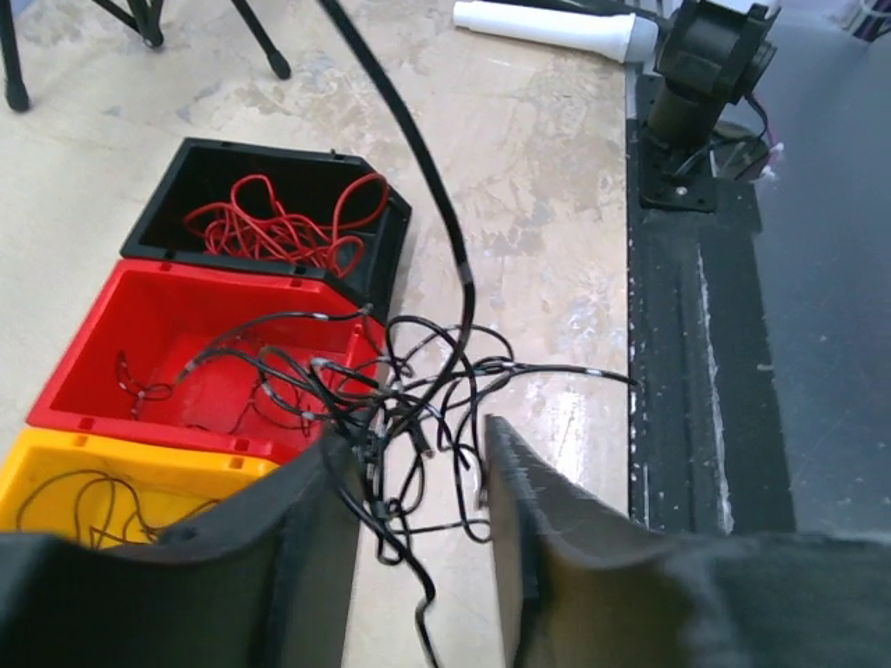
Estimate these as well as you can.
Which half of the frame is the worse place to drop a tool that must not touch the part of the yellow bin at x=103, y=493, left or right? -> left
If this photo were flipped top-to-bottom, on which side of centre would the black bin at x=308, y=180 be: right or left? -> left
